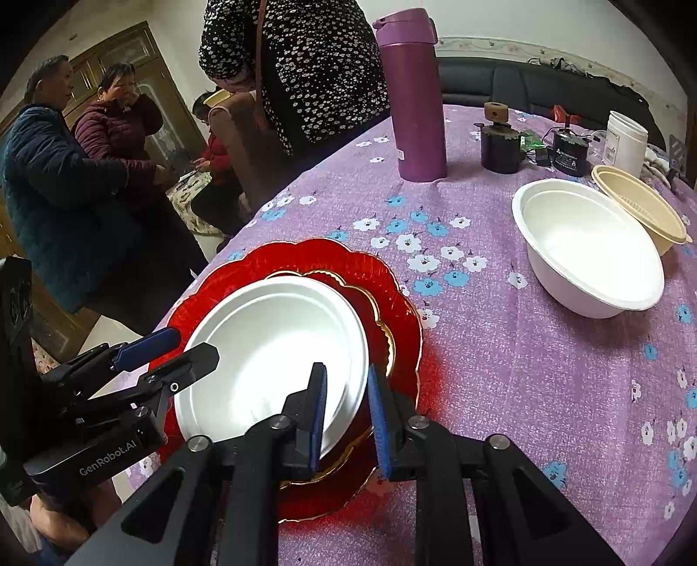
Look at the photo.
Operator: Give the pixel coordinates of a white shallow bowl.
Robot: (279, 348)
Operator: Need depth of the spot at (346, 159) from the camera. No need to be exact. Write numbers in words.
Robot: thirty-eight centimetres
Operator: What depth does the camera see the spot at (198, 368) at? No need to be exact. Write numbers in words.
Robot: fourteen centimetres
